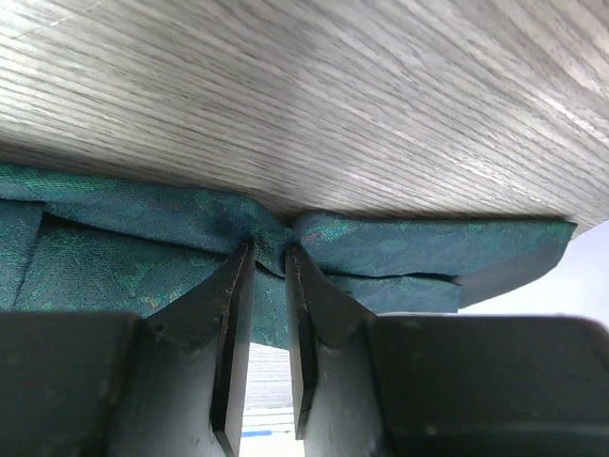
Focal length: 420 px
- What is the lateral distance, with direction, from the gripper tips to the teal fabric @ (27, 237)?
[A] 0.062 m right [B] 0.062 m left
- [B]
